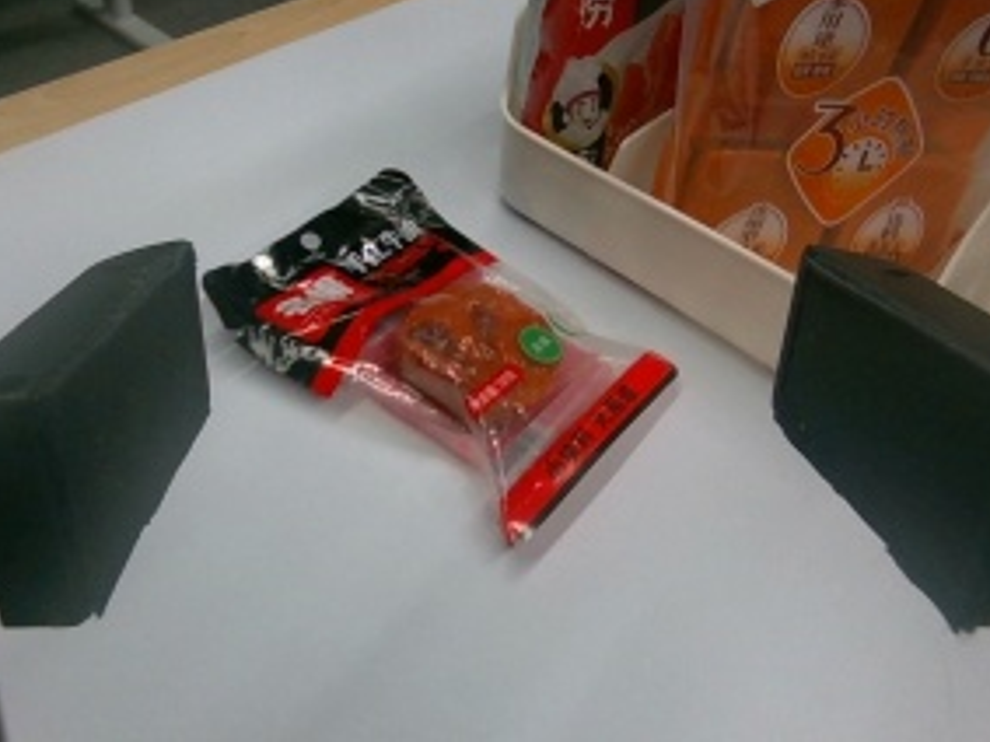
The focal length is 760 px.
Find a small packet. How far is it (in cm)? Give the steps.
Position in the image: (376, 306)
Opposite edges: (289, 234), (598, 458)
Apparent size = √((598 - 289)² + (458 - 234)²) = 382 px
Real size ≈ 15.2 cm
Depth = focal length · real size / apparent size = 760 · 15.2 / 382 = 30.2 cm
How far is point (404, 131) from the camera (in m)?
0.406
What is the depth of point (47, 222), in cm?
32.4
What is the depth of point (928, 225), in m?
0.323
